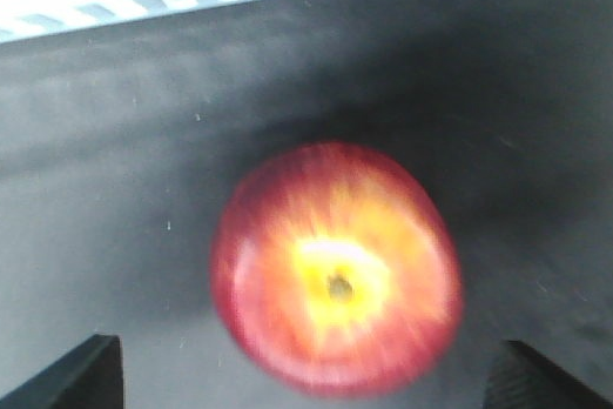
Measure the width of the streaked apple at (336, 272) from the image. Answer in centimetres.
7.2 centimetres

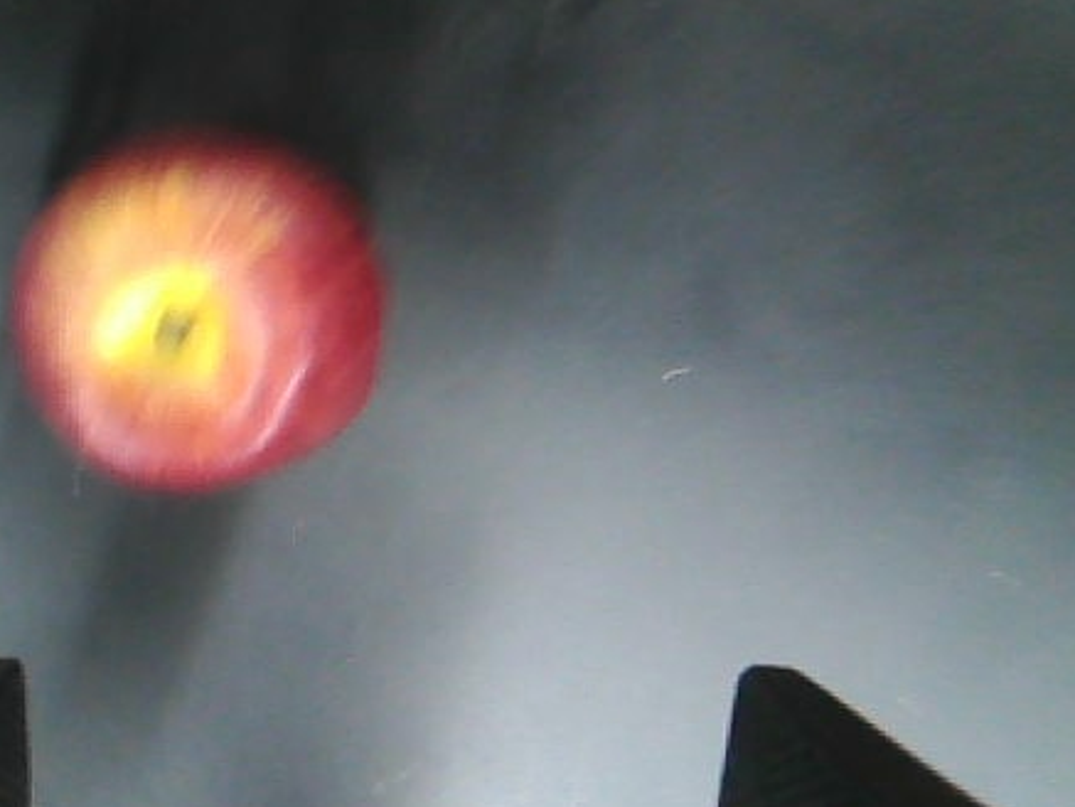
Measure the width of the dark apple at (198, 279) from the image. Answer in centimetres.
7.4 centimetres

